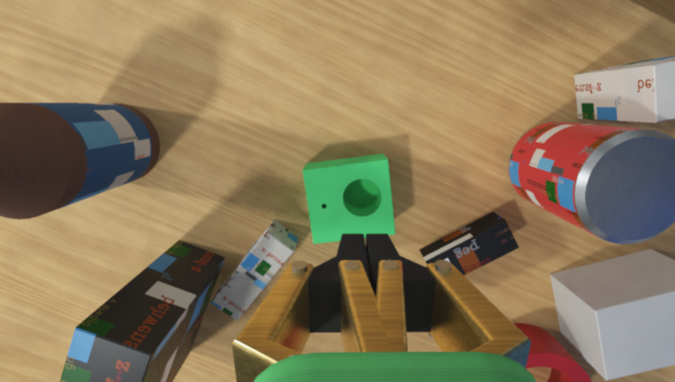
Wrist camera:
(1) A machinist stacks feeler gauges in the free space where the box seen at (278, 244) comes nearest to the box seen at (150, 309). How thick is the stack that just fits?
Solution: 0.6 cm
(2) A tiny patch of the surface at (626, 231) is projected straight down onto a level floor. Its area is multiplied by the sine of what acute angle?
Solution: 90°
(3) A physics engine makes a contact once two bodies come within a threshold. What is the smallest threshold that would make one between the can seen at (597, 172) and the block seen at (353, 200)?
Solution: 10.8 cm
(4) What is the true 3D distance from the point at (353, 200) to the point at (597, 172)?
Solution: 18.2 cm
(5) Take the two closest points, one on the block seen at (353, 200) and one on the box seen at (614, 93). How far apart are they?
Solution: 17.0 cm
